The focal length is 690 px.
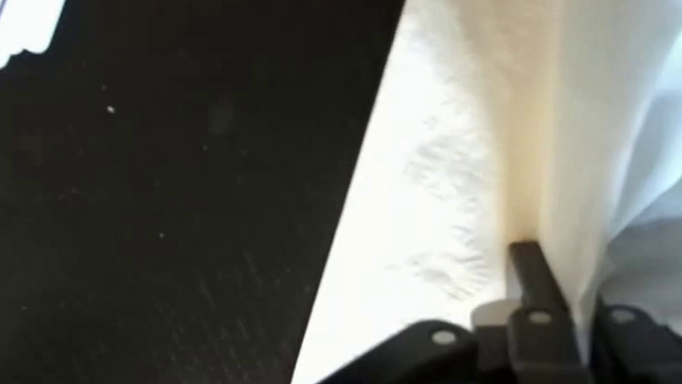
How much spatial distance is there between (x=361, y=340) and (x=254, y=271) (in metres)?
0.035

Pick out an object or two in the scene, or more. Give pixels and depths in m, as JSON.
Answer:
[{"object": "napkin", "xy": [436, 174], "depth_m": 0.167}]

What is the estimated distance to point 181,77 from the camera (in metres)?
0.167

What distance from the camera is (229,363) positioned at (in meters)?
0.203

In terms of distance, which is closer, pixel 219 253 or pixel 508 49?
pixel 508 49

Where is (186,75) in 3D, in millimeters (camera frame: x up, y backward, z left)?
(27, -166, 36)

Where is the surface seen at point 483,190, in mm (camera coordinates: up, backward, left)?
(0, -165, -35)

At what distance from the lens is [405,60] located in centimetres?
15.6

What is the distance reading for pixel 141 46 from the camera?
0.165 m

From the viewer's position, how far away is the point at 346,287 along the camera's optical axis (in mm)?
185

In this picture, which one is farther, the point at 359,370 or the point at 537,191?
the point at 537,191

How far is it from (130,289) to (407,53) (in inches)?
3.96

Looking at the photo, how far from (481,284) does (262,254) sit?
2.29 inches

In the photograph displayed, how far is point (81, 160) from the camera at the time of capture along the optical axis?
0.590 feet

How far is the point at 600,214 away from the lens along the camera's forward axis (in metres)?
0.141

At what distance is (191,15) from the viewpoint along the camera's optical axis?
0.160 m
